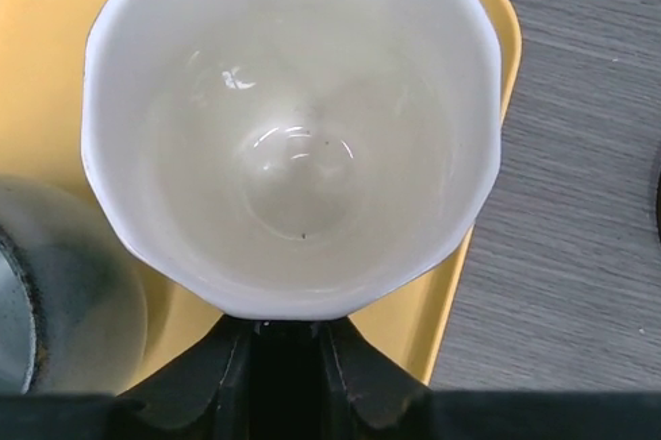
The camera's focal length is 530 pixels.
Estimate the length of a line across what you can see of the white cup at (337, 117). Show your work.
Actual span ~ 7.9 cm
Opposite edges: (83, 117), (498, 117)
Span in the image = 498 - 83 = 415 px
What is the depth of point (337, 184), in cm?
13.5
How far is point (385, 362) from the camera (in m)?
0.095
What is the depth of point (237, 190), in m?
0.135
